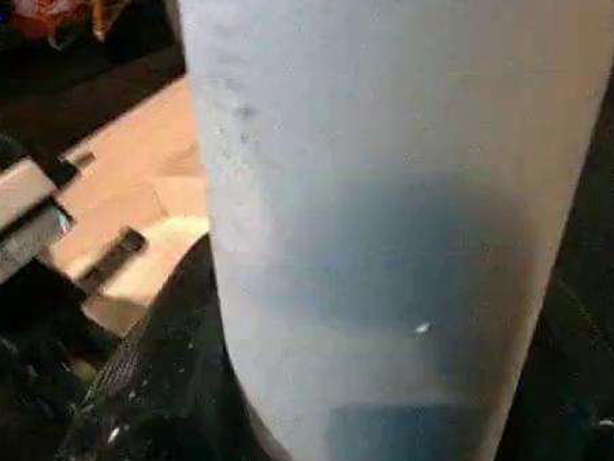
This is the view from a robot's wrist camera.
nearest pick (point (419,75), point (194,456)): point (419,75)
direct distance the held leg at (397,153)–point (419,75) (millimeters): 7
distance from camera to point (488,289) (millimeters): 57
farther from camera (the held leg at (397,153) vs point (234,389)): point (234,389)
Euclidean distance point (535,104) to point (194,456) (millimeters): 55
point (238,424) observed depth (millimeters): 76
